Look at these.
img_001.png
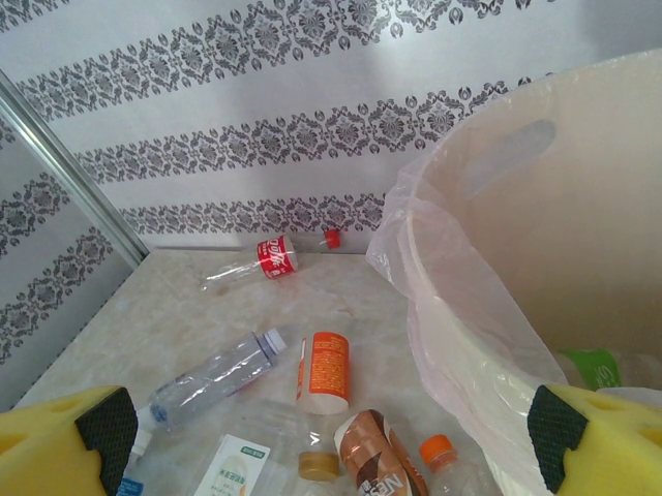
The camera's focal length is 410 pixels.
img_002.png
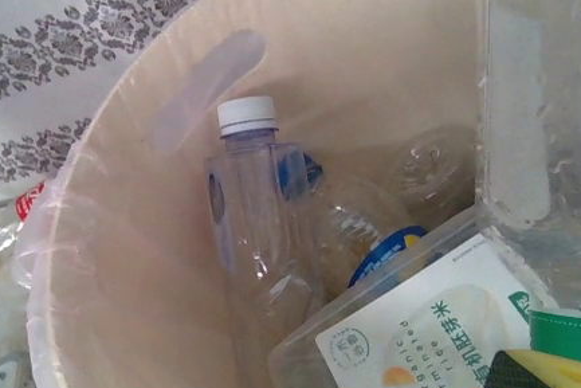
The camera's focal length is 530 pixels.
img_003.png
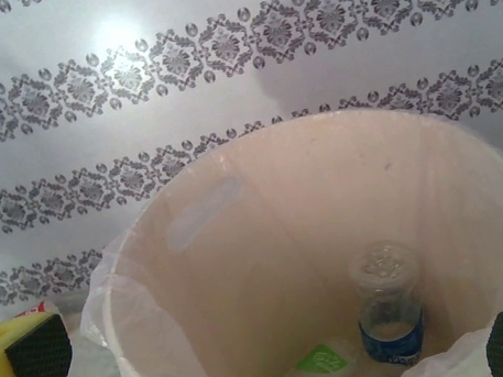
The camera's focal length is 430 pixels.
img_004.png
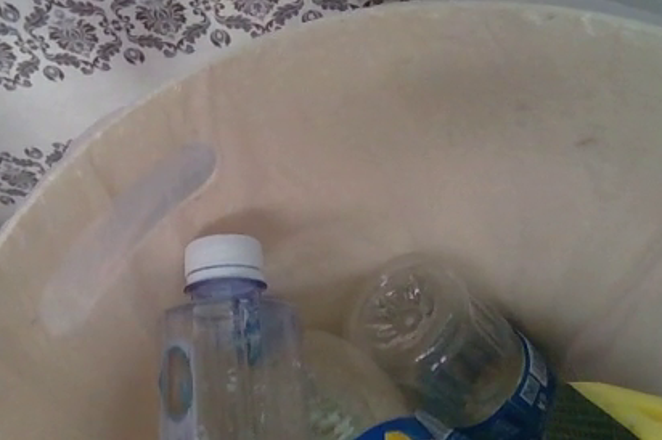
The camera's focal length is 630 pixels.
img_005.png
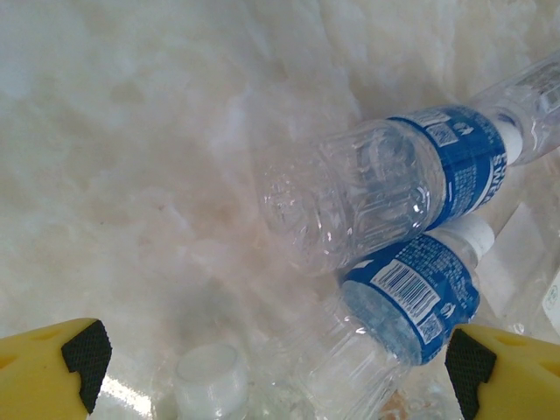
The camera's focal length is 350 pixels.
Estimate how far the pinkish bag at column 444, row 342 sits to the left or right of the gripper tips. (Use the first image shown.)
Approximately 4.6 centimetres right.
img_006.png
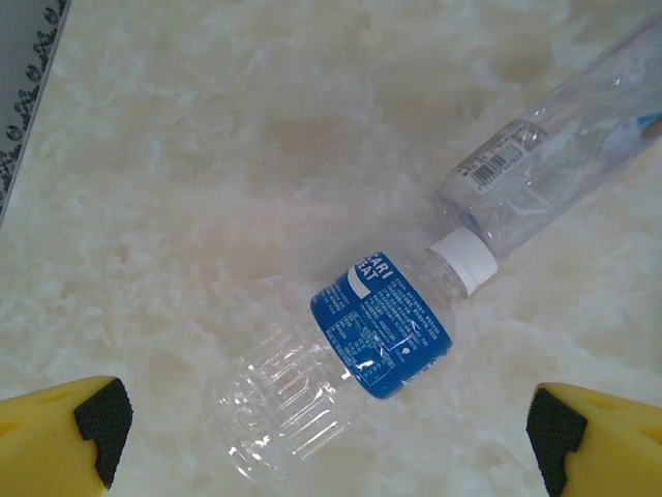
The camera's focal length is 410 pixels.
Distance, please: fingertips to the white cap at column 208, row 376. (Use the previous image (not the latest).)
roughly 7.2 centimetres
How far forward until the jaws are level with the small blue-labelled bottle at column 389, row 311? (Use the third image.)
I'd say 23.4 centimetres.
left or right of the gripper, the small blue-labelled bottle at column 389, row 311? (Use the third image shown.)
The answer is right.
